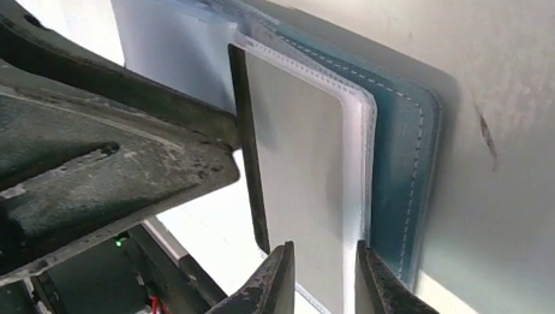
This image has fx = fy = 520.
Prompt: Judge whether the point at column 411, row 237 lies more than 30cm away from the camera. True or false?
Response: False

Prompt: distance camera the point at column 443, row 106
Answer in cm.
Response: 11.8

Prompt: How far into the scene is the point at column 443, row 78, counting from the camera? Answer in cm.
Response: 11.5

Prompt: Need to know the nearer one: the point at column 485, row 138 or the point at column 99, row 102.
Response: point at column 485, row 138

Prompt: Can you estimate how far the point at column 443, row 106 is from the point at column 99, row 102? Answer in cm.
Response: 9.6

